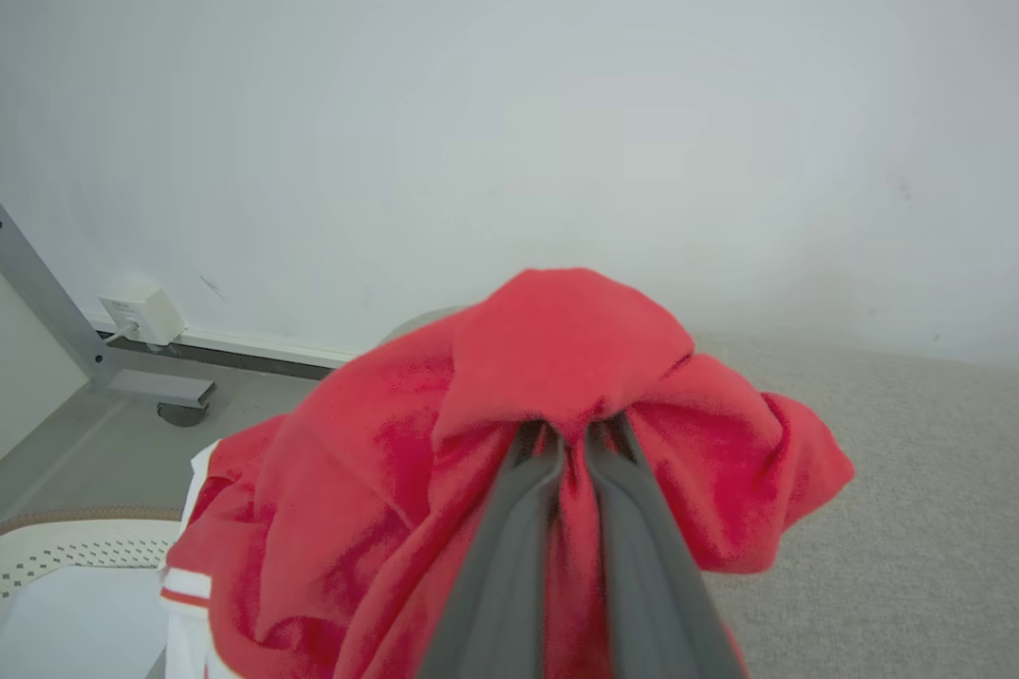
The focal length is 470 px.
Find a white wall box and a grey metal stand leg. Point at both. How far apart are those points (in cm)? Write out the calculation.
White wall box: at (140, 310), depth: about 70.3 cm
Grey metal stand leg: at (43, 299), depth: about 65.2 cm
Gap across the image: about 11.6 cm
Depth gap = 70.3 - 65.2 = 5.1 cm
Distance = sqrt(gap across the image^2 + depth gap^2) = sqrt(11.6^2 + 5.1^2) = 12.7 cm
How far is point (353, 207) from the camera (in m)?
0.552
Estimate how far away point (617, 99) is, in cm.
43.3
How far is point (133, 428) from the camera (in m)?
0.686
